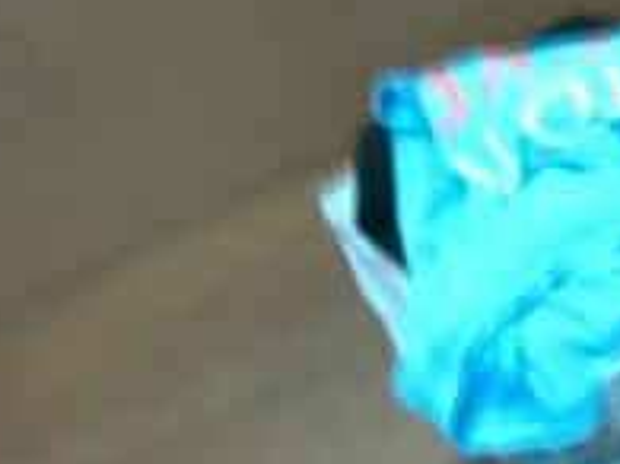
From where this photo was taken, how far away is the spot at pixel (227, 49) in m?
Around 0.664 meters.
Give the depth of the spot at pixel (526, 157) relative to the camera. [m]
It's 0.535 meters away.
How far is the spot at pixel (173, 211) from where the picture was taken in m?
The depth is 0.775 meters.
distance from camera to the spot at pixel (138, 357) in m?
0.744 meters.
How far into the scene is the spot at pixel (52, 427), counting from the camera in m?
Approximately 0.737 meters.
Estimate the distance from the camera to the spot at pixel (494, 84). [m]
Depth: 0.555 meters.
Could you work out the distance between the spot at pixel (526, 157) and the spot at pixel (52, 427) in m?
roughly 0.387 meters
